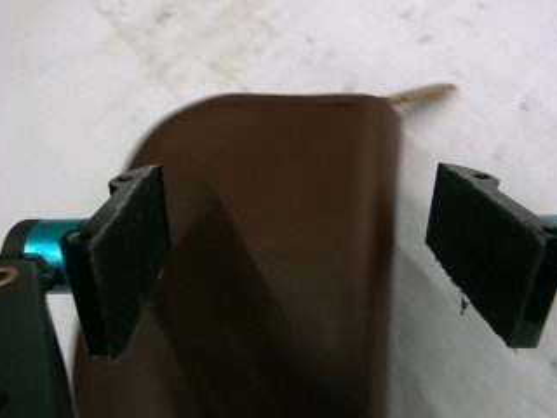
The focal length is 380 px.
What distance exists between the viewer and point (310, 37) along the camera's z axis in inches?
6.09

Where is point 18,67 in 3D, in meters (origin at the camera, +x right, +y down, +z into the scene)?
(-0.149, -0.081, 0.211)

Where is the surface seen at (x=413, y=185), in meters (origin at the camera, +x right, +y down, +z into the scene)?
(0.042, -0.007, 0.118)

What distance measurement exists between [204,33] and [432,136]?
0.114m

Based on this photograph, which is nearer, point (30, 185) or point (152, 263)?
point (152, 263)

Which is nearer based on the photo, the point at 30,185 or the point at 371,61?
the point at 371,61

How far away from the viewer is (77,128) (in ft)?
0.575

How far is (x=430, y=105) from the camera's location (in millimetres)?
128

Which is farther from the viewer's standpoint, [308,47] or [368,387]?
[308,47]

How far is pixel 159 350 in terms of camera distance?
105 millimetres

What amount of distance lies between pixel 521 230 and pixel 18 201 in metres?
0.190

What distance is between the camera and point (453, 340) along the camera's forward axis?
0.327ft

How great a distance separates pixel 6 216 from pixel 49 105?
0.200 ft

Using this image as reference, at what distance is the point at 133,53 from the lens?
18.4 centimetres

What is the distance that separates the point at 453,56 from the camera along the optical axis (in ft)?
0.434

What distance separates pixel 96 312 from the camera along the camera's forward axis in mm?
66

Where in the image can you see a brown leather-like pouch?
[265, 262]

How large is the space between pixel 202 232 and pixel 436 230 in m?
0.066
